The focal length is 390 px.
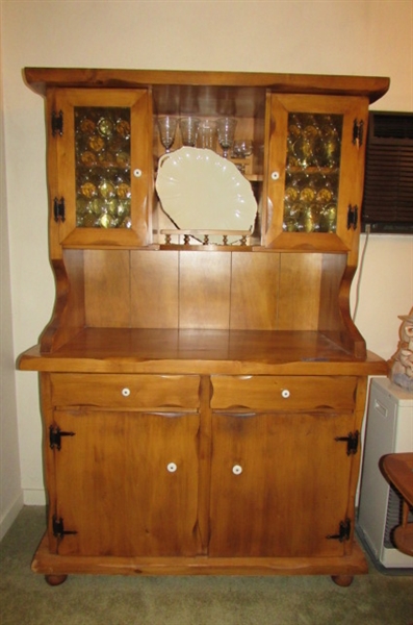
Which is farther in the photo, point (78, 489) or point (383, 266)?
point (383, 266)

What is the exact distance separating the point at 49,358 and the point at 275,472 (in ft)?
2.92

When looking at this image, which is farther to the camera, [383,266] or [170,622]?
[383,266]

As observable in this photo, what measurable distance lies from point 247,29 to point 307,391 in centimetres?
152

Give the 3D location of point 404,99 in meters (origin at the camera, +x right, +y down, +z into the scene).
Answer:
(0.87, -0.94, 1.71)

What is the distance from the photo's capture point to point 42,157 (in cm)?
171

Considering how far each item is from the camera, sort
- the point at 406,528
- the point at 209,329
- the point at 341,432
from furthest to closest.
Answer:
the point at 209,329 → the point at 341,432 → the point at 406,528

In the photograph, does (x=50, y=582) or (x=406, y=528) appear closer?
(x=406, y=528)

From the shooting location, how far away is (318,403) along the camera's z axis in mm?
1378

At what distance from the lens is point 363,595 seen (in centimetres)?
146

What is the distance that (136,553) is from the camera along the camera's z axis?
144 centimetres

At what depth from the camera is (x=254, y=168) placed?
1.63 meters

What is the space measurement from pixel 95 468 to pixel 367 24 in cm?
212

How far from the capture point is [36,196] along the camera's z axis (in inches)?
68.4

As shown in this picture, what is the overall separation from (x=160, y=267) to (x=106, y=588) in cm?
129

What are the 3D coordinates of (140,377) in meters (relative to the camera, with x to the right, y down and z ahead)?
(-0.23, 0.23, 1.35)

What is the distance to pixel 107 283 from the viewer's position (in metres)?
1.75

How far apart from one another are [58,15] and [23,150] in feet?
1.89

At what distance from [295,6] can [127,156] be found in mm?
1018

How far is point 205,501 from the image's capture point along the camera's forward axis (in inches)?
55.6

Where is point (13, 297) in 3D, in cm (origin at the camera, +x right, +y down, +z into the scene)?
(-90, -7, 180)

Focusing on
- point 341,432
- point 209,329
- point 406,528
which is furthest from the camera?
point 209,329

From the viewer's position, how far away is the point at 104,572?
1.42 meters
